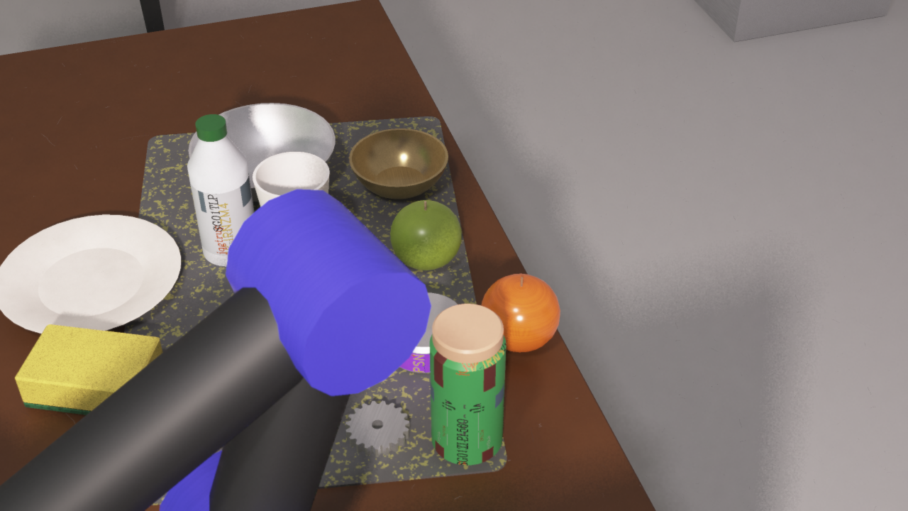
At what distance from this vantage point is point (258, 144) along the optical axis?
1417mm

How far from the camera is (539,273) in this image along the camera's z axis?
93.58 inches

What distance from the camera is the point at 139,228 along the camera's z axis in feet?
4.25

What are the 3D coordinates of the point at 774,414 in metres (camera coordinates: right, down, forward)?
(0.563, 0.279, 2.094)

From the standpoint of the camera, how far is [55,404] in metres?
1.11

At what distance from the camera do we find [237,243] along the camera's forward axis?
2.331ft

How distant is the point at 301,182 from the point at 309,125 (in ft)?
0.51

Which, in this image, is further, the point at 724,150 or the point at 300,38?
the point at 724,150

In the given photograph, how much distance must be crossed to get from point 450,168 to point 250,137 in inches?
9.49

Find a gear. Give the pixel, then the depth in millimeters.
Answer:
[373, 436], 1076 millimeters

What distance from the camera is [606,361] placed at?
2.19 meters

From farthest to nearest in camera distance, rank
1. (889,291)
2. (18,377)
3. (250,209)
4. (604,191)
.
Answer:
(604,191) → (889,291) → (250,209) → (18,377)

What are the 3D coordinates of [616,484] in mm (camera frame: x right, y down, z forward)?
(144, 202, 1052)

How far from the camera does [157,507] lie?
1034 millimetres

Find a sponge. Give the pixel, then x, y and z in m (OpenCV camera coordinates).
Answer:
(81, 367), at (-0.345, 0.103, 1.103)

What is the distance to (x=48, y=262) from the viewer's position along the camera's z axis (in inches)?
49.88

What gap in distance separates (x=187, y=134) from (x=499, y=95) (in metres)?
1.49

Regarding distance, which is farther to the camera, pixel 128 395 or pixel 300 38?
pixel 300 38

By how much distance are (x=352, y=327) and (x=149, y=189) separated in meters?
0.77
